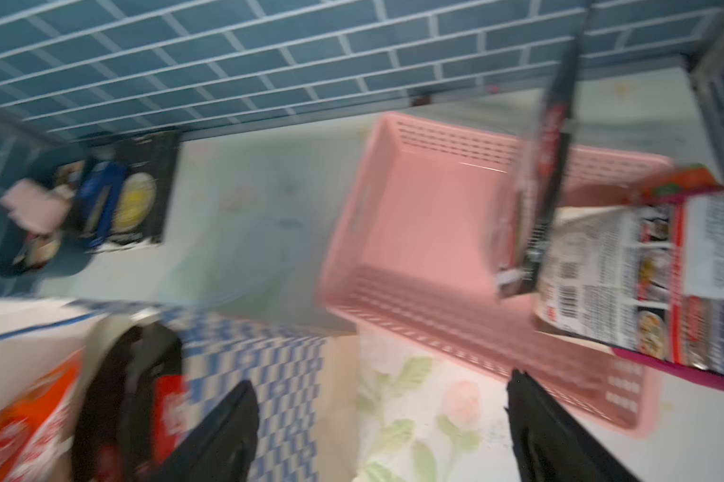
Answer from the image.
> Estimate how much forward motion is left before the fingertips draw even with the pink slotted basket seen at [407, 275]. Report lengths in m. No need to be exact.
0.30 m
> Would the gripper have to move left or right to meet the pink slotted basket?
right
